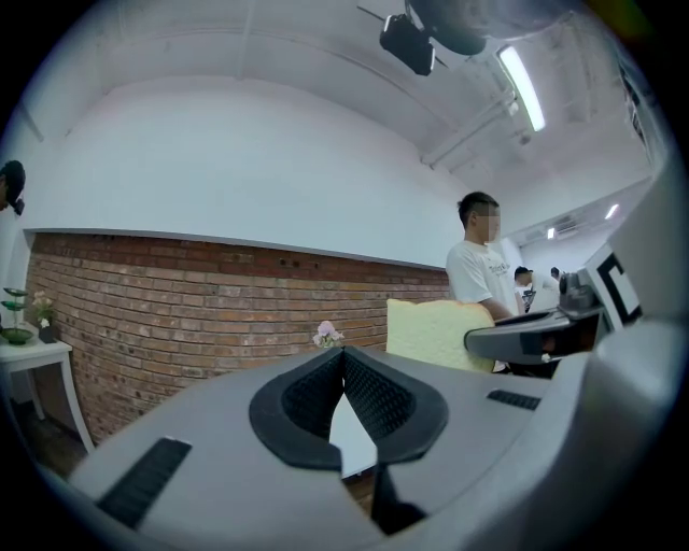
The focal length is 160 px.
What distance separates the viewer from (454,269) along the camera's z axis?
0.652 meters

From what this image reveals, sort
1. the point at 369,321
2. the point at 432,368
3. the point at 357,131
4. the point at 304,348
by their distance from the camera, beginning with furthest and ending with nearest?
the point at 357,131 → the point at 369,321 → the point at 304,348 → the point at 432,368

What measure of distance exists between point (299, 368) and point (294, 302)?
0.796 metres

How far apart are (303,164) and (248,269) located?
2.284 ft

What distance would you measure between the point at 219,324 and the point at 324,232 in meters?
0.697

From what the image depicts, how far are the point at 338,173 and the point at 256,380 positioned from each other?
3.781ft

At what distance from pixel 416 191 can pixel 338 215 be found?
97.5cm

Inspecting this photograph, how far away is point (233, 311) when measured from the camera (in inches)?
26.97

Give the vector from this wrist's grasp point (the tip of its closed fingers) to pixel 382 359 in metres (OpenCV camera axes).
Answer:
(0.015, -0.001, -0.022)

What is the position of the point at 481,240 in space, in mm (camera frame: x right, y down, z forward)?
(711, -166, 682)

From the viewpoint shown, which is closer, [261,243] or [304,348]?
[261,243]

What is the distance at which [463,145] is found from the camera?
139.8 cm

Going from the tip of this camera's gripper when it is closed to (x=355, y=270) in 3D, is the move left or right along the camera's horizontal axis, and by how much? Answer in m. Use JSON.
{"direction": "right", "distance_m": 0.069}

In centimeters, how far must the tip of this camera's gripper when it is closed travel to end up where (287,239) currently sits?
71.9

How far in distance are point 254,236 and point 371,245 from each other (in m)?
0.644

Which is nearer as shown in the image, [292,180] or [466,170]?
[292,180]

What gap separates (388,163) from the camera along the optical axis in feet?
4.215

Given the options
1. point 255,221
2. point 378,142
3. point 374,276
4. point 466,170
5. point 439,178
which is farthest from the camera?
point 466,170

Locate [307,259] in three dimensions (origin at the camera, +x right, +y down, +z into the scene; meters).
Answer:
(-0.207, -0.073, 0.910)

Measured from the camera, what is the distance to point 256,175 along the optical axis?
721 millimetres

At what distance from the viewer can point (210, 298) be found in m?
0.646

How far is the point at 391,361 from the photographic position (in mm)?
87

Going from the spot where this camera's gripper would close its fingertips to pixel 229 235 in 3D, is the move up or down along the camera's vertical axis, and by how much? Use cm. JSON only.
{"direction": "up", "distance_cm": 21.9}

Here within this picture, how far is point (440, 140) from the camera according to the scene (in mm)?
1588

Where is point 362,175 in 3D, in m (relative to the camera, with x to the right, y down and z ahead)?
(0.134, -0.705, 1.076)

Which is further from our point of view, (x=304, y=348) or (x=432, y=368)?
(x=304, y=348)

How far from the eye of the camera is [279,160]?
797mm
